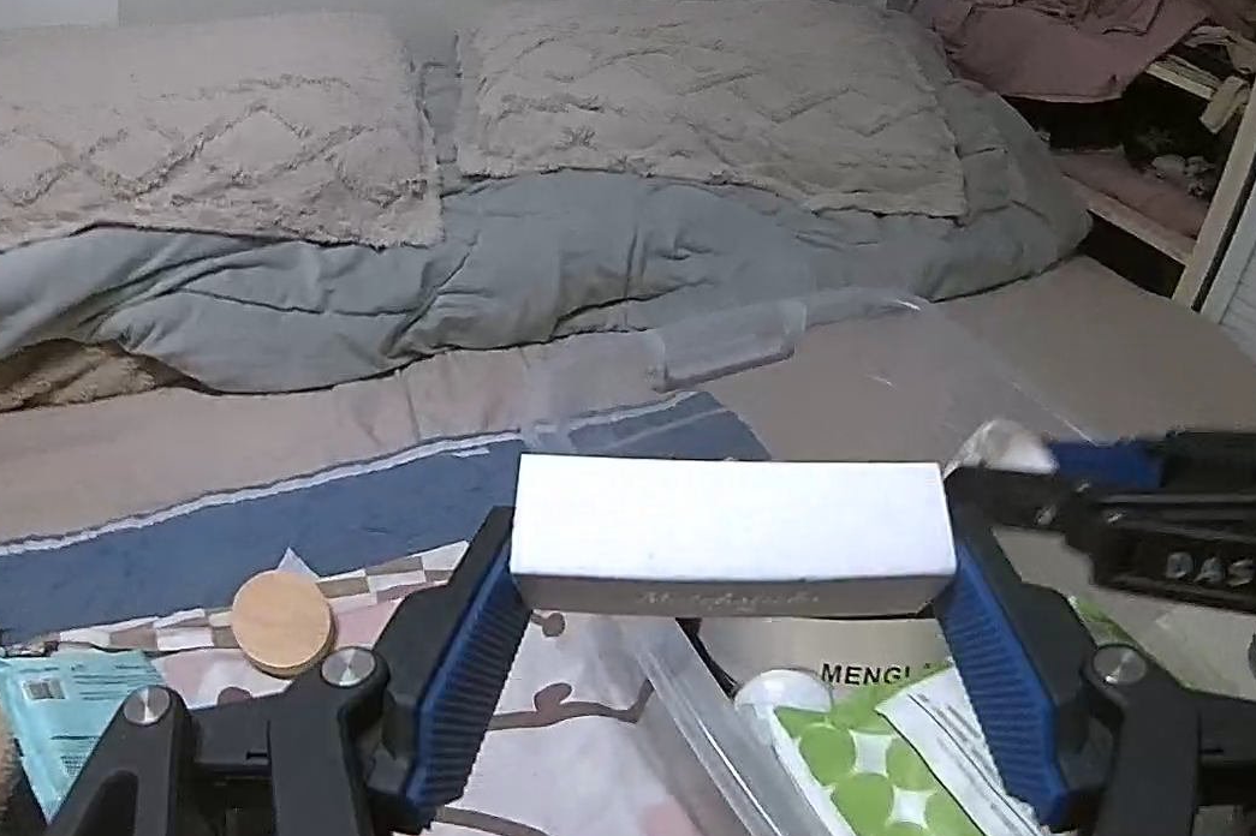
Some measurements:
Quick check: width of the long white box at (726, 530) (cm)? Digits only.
2.3
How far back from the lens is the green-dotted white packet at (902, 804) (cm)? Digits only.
20.5
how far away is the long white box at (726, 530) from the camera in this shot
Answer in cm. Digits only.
10.3
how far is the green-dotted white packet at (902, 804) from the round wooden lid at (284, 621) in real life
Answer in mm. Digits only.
358
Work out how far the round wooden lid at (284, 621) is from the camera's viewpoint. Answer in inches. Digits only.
14.1
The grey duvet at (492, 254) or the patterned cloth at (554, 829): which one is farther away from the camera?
grey duvet
